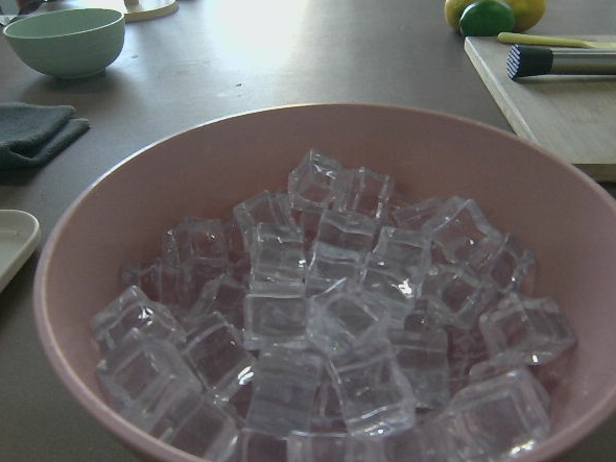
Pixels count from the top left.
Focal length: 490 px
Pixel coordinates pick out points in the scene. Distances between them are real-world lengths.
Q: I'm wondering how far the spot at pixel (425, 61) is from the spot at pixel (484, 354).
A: 0.470 m.
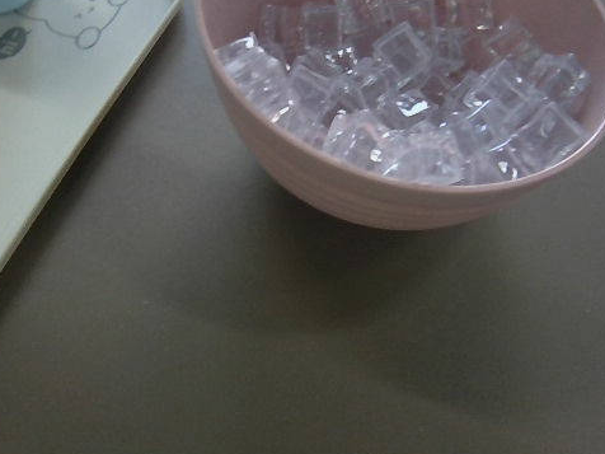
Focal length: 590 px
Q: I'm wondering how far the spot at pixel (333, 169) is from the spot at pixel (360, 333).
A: 0.106 m.
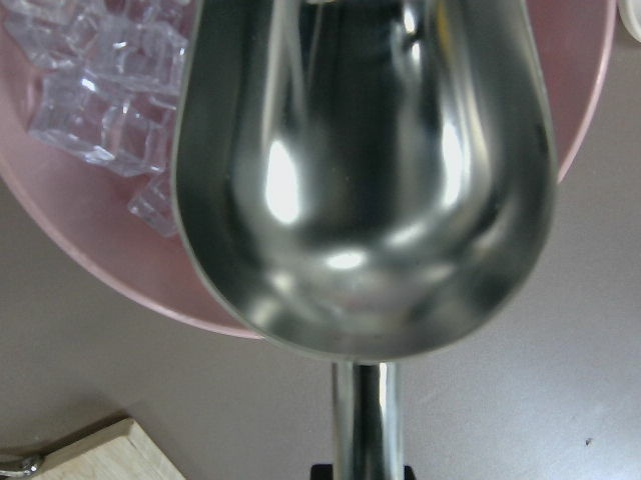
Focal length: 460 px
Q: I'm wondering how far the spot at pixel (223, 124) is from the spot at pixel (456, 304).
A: 0.081 m.
